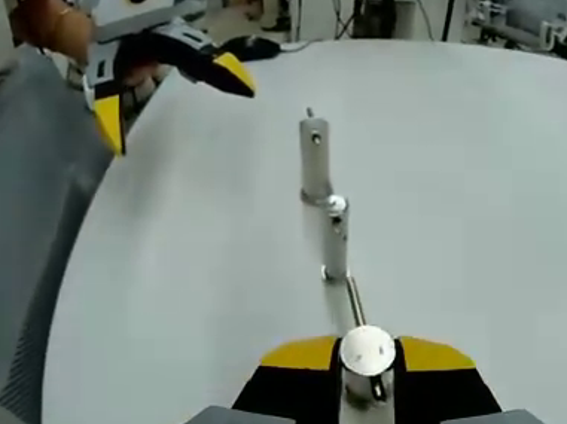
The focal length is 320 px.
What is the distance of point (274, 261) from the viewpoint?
0.687 ft

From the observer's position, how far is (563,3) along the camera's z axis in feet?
4.56

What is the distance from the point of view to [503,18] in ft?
5.89

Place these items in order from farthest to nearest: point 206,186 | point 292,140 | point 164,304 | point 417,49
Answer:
point 417,49
point 292,140
point 206,186
point 164,304

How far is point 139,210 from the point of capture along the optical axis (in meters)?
0.26

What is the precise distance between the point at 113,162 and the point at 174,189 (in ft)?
0.37

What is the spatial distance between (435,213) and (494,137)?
0.15 meters

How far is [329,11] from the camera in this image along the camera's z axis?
169.0 cm

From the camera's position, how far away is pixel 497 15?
1821 millimetres

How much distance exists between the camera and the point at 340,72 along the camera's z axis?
417 millimetres

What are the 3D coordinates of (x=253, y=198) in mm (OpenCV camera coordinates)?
(-24, -11, 253)

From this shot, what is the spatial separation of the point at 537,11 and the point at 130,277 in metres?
2.98

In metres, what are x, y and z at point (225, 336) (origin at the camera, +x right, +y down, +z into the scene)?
(-0.037, 0.073, 0.176)

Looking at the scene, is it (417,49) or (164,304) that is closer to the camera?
(164,304)

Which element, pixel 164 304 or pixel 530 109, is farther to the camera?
pixel 530 109

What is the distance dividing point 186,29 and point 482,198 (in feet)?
1.01

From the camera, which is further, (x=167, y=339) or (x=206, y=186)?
(x=206, y=186)

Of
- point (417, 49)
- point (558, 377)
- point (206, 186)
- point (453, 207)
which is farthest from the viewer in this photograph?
point (417, 49)

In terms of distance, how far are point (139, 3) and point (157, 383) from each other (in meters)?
0.28

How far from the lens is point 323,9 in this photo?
1690mm

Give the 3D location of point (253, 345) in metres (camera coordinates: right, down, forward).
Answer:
(-0.020, 0.076, 0.170)

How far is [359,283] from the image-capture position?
0.618 feet

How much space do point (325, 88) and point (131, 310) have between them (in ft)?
1.09
